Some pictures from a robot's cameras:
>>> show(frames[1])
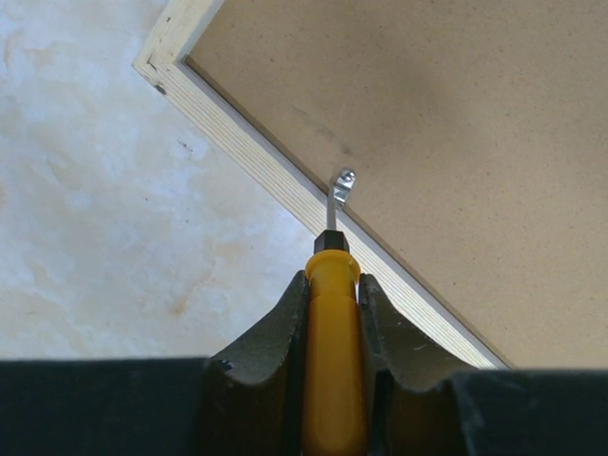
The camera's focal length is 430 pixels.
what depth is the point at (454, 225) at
20 cm

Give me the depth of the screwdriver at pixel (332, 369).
10 cm

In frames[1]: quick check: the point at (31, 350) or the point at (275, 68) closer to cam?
the point at (275, 68)

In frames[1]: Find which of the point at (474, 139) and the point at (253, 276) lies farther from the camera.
the point at (253, 276)

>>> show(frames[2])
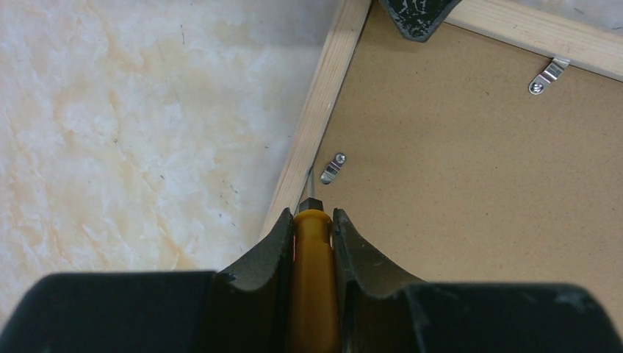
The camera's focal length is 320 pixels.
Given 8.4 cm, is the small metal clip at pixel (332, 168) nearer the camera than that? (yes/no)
no

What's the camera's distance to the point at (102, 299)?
3 cm

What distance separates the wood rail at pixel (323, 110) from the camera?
19 cm

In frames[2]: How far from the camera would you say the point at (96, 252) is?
28 cm

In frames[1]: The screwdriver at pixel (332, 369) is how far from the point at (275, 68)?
14 cm

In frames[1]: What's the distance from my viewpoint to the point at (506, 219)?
19 cm

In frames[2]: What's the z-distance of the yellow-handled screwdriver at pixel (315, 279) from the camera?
10 cm

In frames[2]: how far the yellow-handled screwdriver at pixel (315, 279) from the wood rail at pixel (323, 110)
12 cm

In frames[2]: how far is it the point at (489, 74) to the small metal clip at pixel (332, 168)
10 cm

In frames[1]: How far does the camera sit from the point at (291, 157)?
21 cm

